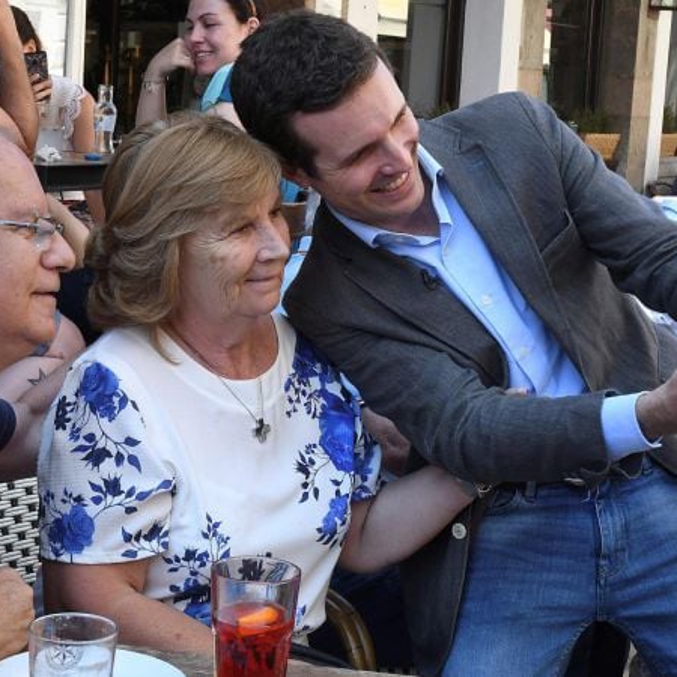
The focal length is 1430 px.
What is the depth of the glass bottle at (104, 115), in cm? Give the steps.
Edge pixels: (105, 84), (105, 154)
Real size ≈ 29.1 cm
Apparent size = 154 − 84 = 70 px
Depth = focal length × real size ÷ apparent size = 1430 × 29.1 ÷ 70 = 594.5 cm
